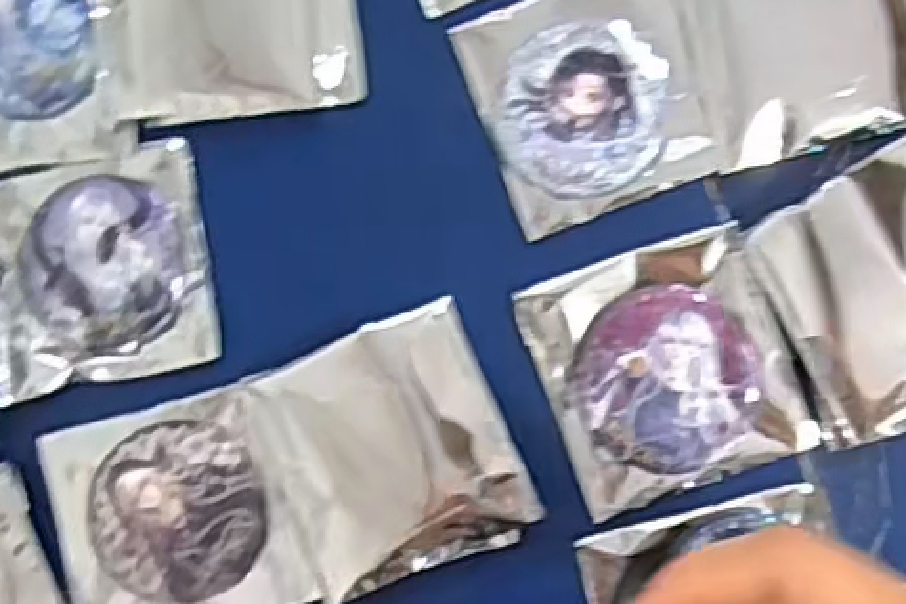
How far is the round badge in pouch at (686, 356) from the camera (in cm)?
42.9
